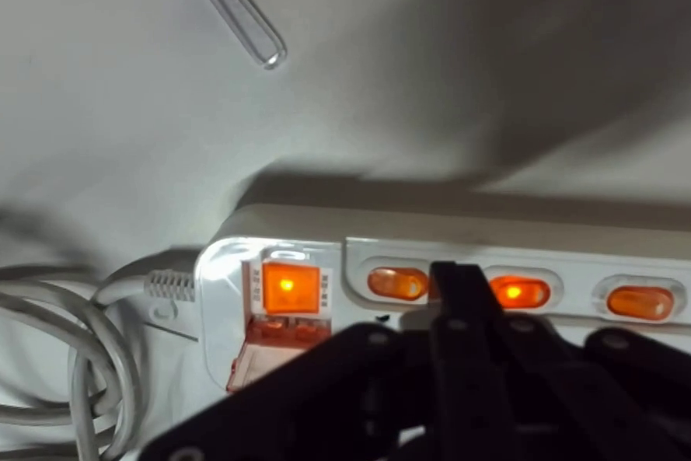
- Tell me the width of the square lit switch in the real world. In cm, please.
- 2.2cm
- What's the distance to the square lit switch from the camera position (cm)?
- 21.1cm
